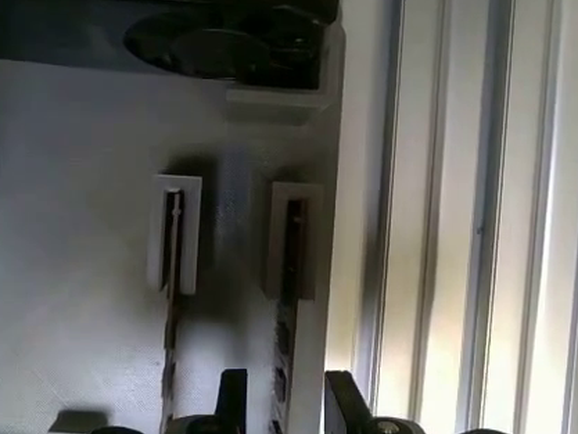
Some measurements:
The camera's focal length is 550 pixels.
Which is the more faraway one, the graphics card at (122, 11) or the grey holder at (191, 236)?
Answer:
The grey holder.
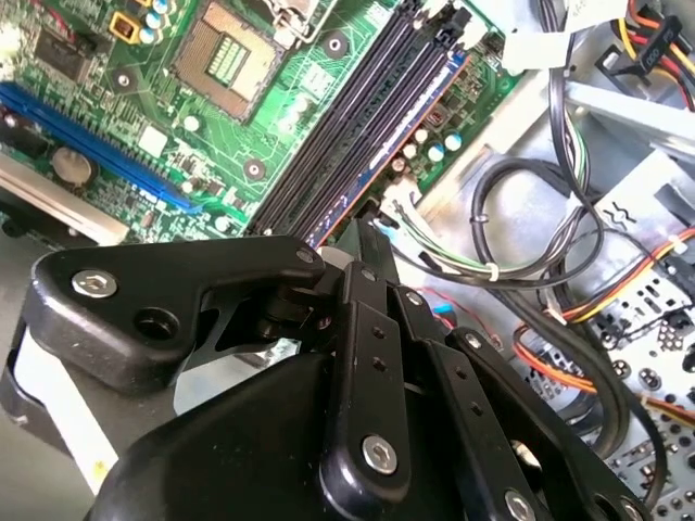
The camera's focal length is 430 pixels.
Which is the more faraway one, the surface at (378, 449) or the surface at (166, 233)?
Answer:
The surface at (166, 233).
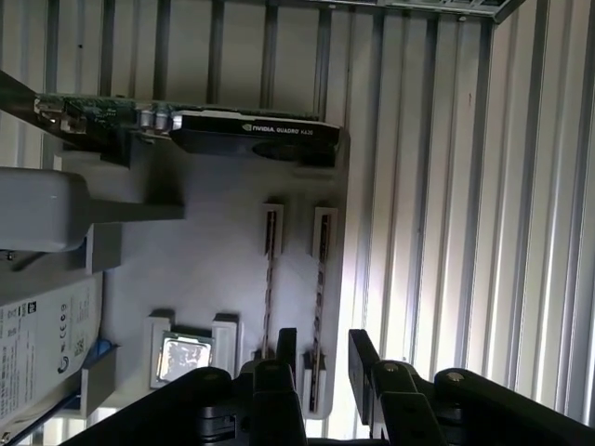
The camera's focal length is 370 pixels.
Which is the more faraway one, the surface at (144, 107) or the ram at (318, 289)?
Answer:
The ram at (318, 289).
